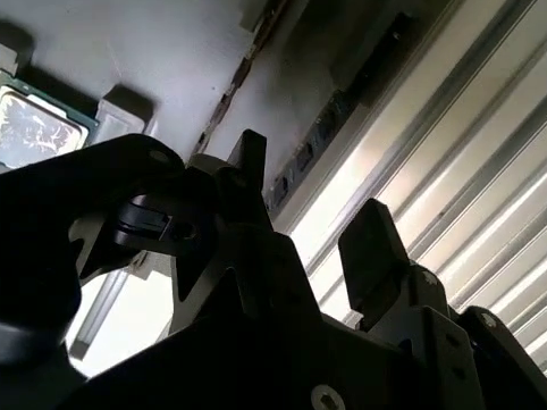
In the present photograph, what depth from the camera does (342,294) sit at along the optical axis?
0.230 metres

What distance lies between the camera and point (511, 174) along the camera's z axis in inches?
7.58

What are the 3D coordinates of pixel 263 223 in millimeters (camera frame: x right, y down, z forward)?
(-2, 4, 106)

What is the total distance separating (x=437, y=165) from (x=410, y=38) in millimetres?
68

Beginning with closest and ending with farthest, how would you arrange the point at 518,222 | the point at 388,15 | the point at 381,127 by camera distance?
the point at 388,15
the point at 381,127
the point at 518,222

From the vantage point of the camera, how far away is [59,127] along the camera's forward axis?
167mm

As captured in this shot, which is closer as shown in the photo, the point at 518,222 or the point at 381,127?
the point at 381,127

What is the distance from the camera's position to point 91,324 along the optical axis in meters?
0.245

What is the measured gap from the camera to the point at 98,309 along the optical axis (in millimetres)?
238

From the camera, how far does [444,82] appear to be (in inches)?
6.81

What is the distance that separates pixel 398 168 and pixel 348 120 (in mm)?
50

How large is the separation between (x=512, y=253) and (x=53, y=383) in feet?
0.691

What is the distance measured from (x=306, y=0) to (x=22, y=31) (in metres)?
0.102

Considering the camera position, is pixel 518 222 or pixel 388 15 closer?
pixel 388 15

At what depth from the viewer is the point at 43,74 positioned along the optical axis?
0.168 meters

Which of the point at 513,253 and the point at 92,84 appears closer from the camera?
the point at 92,84

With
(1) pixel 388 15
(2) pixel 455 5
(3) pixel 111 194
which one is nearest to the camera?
(3) pixel 111 194

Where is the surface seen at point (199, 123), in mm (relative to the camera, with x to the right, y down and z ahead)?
(-29, -32, 176)

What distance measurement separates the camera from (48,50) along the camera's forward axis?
0.537 feet

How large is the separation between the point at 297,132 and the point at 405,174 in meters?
0.053

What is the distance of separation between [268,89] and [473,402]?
4.99 inches

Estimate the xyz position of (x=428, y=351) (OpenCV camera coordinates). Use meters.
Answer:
(0.030, 0.028, 0.084)

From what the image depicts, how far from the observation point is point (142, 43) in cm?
16.2
